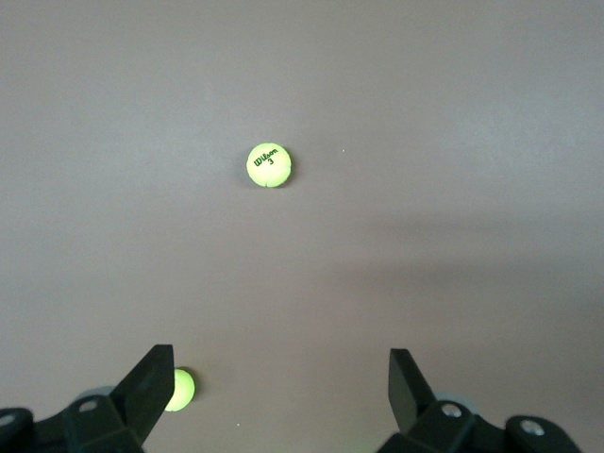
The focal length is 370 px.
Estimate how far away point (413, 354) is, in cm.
65.0
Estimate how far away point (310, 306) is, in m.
0.642
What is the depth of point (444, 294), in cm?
63.5
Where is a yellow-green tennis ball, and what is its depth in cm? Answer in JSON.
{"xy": [269, 162], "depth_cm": 55.0}
